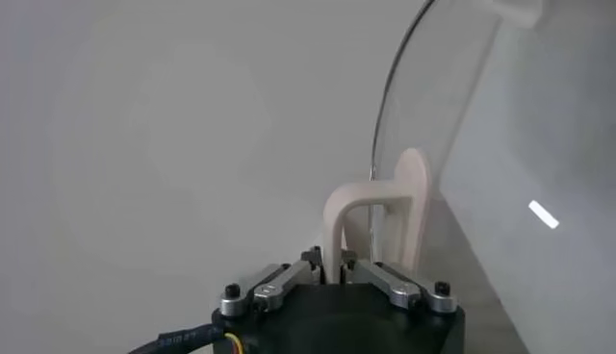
Input: Does the surface at <85, 153> sit beyond the 40 centimetres mark from the camera? Answer yes or no.
Output: yes
Input: Now find how far the surface at <202, 97> is from the surface at <85, 153>. Say it as you would aloud.
Output: twenty-six centimetres
Input: From the camera, how far is the surface at <202, 97>? Say it as you would aloud.
Output: fifty-five centimetres
Input: In this picture, how far from the camera is the surface at <224, 171>? Say it as you would aloud.
Output: sixty-five centimetres
Input: From the camera, how far is the surface at <148, 277>? Say it as you would aloud.
Output: seventy-seven centimetres
Input: Please compute the straight-line distance between the surface at <224, 171> and the surface at <148, 277>. Say it as you would aloud.
Output: thirty-six centimetres
Input: The surface at <302, 133> and the surface at <361, 91>: distance? Say it as you would aloud.
Output: thirteen centimetres
